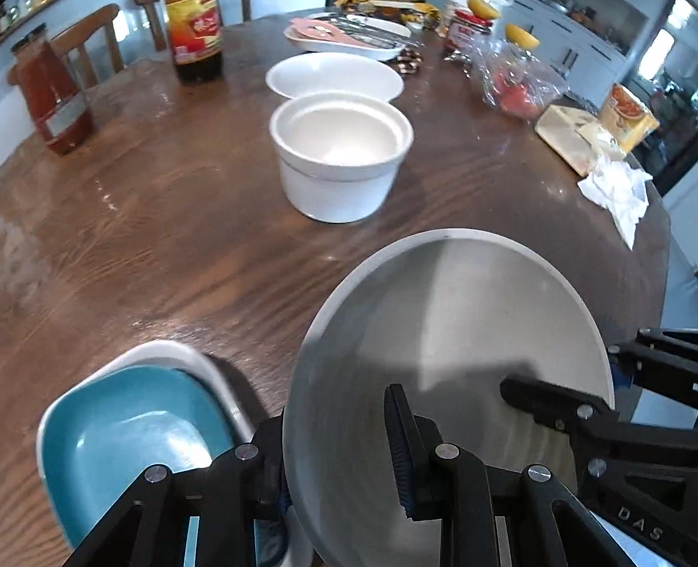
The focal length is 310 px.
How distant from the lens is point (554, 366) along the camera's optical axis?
0.396 ft

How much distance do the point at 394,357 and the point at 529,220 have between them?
19.6 cm

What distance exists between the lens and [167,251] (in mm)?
189

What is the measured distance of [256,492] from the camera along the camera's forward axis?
0.062m

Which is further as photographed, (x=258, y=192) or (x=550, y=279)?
(x=258, y=192)

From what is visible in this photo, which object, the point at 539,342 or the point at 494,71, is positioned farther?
the point at 494,71

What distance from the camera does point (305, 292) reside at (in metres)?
0.185

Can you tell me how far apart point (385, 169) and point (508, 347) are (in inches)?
4.47

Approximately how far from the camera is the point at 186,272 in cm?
18.4

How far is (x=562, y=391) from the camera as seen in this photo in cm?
9.9

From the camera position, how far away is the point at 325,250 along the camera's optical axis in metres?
0.200

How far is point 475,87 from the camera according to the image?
0.316 metres

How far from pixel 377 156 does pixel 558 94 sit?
10.36 inches

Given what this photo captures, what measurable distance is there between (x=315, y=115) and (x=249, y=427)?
7.58 inches

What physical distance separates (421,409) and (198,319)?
136 millimetres

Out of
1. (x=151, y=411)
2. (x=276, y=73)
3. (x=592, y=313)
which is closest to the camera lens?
(x=151, y=411)

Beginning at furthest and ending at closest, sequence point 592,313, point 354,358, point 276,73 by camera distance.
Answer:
point 276,73 → point 592,313 → point 354,358

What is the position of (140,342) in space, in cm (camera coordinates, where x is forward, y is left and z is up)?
(16.0, 13.0, -3.3)

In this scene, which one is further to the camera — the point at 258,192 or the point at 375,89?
the point at 375,89

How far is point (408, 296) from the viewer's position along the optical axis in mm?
124

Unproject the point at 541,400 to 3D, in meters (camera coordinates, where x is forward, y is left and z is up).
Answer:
(0.107, -0.083, -0.048)

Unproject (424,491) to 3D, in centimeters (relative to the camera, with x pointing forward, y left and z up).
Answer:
(6.3, -1.9, -5.1)

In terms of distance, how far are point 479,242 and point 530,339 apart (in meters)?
0.056
